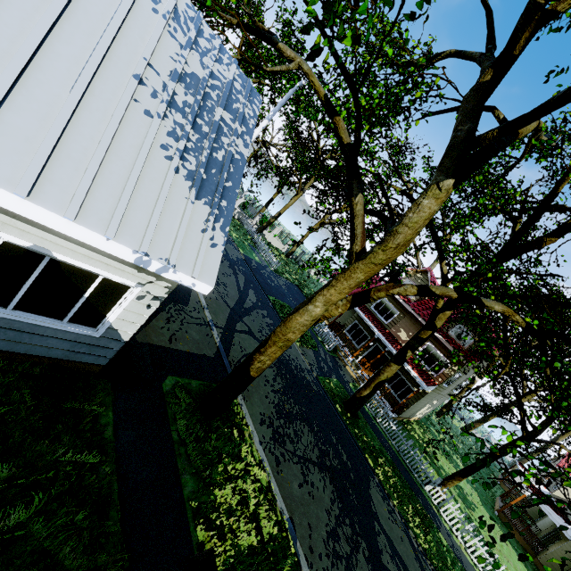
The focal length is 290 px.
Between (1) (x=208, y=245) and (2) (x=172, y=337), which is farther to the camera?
(2) (x=172, y=337)

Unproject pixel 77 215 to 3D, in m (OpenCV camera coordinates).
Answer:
(-2.59, -0.87, 3.54)

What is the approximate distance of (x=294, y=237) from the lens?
77.6 metres

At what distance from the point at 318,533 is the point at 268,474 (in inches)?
78.7

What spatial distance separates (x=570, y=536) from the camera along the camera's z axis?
19344mm

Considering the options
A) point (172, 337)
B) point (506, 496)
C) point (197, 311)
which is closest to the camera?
point (172, 337)

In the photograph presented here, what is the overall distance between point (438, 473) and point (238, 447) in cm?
1760

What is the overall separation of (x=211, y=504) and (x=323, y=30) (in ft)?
27.8

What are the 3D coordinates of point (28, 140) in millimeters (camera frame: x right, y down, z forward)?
(-2888, -1633, 3215)

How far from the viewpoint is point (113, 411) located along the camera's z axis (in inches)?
225

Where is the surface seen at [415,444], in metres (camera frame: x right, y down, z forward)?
(8.86, 10.87, 19.48)

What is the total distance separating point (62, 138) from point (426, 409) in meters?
27.4

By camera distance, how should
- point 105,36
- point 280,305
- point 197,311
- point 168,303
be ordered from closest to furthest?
point 105,36 → point 168,303 → point 197,311 → point 280,305

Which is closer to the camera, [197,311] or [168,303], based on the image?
[168,303]

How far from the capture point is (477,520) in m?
17.5

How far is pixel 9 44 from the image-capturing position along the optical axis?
123 inches

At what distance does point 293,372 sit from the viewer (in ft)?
45.5

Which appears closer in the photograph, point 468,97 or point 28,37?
point 28,37

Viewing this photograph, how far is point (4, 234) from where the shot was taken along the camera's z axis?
145 inches

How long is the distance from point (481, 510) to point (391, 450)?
424 inches

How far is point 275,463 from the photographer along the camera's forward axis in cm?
828

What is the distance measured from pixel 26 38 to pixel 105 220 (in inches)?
81.7

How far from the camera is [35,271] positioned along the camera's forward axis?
13.6ft
